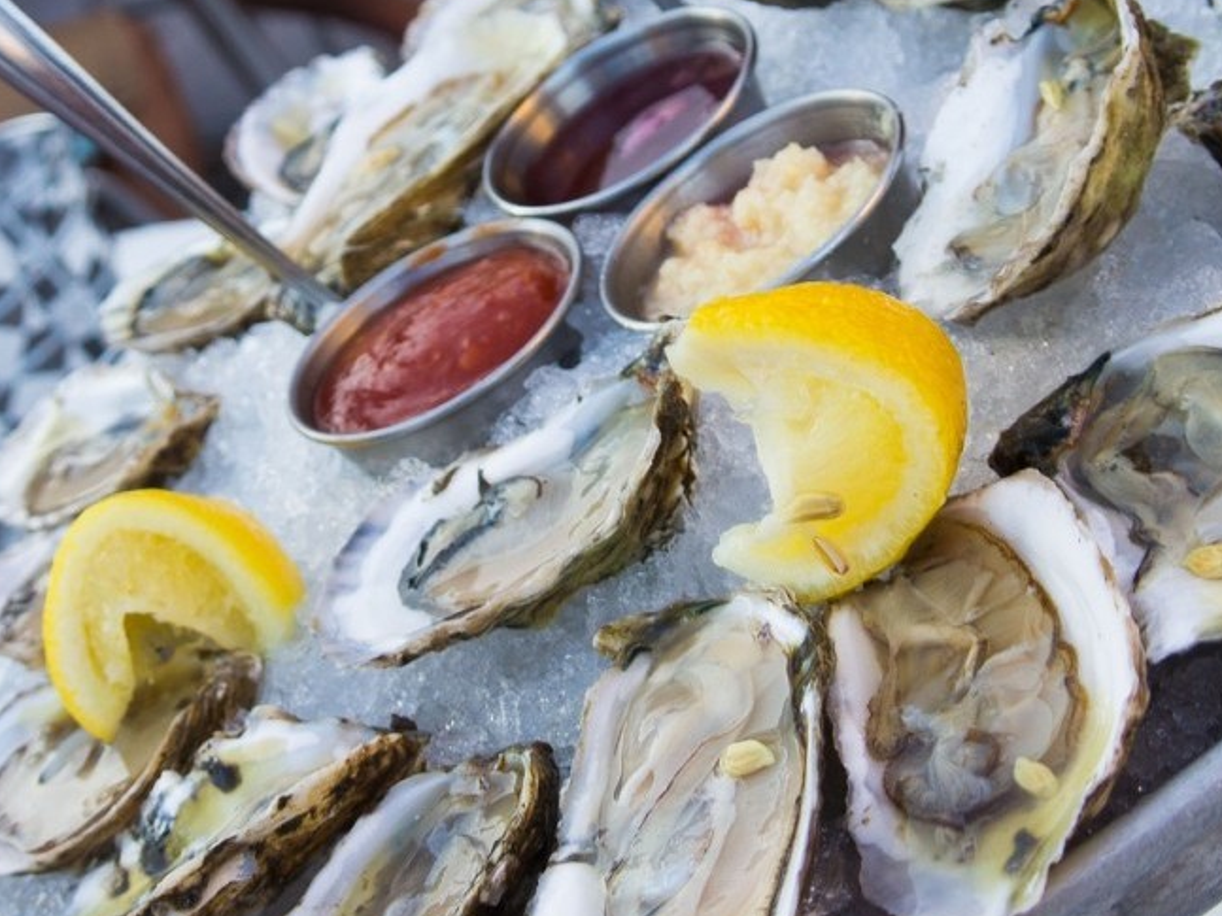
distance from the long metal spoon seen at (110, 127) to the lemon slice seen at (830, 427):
19.7 centimetres
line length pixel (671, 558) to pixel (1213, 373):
10.1 centimetres
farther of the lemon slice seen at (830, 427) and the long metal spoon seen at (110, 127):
The long metal spoon
